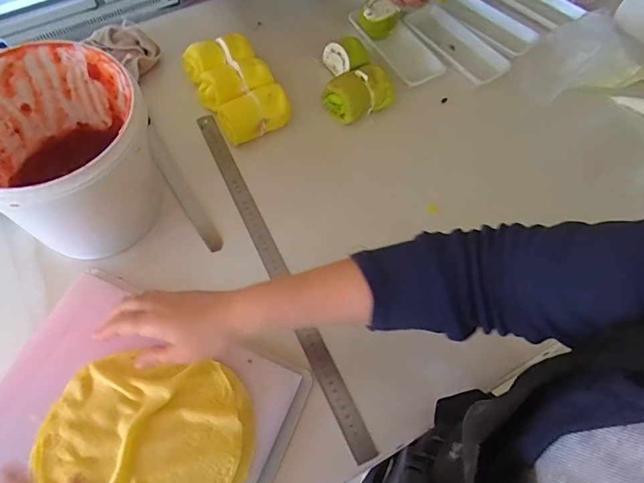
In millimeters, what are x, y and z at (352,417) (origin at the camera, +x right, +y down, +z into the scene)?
(33, 200, 500)

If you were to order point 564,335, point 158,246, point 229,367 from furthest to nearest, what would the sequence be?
point 158,246
point 229,367
point 564,335

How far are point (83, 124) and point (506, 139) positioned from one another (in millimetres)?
665

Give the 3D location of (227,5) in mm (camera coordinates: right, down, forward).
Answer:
(-177, -439, 796)

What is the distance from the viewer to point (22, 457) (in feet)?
1.390

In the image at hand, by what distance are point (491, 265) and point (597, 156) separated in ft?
1.773

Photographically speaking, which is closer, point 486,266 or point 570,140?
point 486,266

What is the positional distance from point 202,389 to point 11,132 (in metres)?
0.399

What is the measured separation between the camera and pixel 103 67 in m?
0.483

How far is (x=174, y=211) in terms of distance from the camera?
0.603m

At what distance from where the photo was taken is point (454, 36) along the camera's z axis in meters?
0.789

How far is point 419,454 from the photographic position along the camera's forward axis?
1.441ft

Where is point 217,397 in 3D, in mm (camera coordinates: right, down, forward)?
(-114, 168, 462)

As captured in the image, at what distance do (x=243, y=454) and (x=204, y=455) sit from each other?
0.039m

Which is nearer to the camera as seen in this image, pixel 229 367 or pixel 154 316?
pixel 154 316

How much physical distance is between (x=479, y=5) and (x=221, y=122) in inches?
21.71

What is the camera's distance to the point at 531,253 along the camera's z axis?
1.186ft

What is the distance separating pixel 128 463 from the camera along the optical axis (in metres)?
0.424

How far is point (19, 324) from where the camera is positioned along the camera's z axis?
0.508 meters

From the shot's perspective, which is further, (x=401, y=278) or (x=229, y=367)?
(x=229, y=367)

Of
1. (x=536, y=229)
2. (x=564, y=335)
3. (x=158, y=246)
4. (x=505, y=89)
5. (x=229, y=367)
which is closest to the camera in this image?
(x=564, y=335)

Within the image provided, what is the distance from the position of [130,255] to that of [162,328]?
0.708 feet

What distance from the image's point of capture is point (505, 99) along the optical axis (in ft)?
2.486
